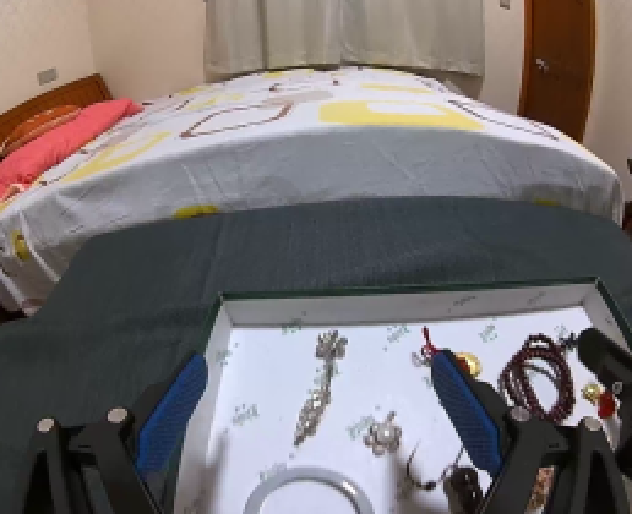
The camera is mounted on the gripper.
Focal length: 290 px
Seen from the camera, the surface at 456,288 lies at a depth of 18.6 cm.
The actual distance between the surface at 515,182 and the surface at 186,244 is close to 48.2 cm.
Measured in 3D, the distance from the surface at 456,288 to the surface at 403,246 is 11.6 cm.
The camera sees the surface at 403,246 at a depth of 29.7 cm.
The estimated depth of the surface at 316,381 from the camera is 17.5 cm.
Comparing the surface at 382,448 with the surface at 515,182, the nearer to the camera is the surface at 382,448.
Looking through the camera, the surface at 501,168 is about 35.9 cm away.
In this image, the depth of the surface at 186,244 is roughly 33.5 cm.
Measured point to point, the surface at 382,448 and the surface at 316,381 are 6.1 cm apart.
